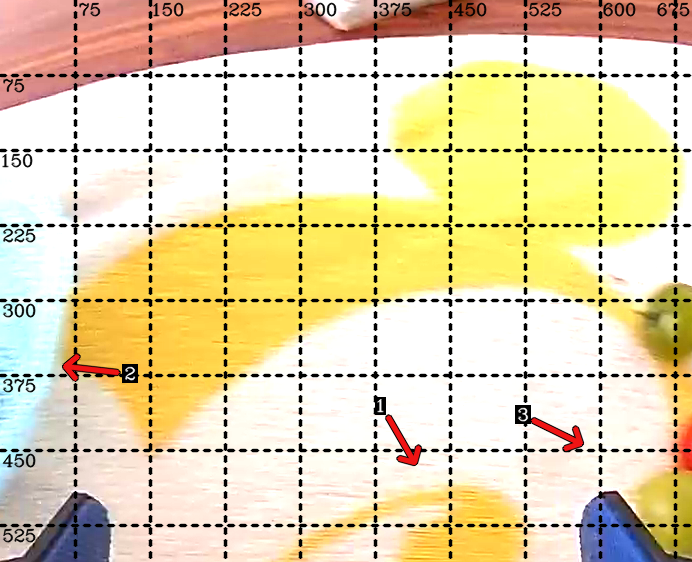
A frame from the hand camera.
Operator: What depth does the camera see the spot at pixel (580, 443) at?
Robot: about 18.9 centimetres
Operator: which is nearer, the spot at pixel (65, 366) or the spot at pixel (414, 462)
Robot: the spot at pixel (414, 462)
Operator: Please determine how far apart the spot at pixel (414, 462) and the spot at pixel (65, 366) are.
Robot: about 15.3 centimetres
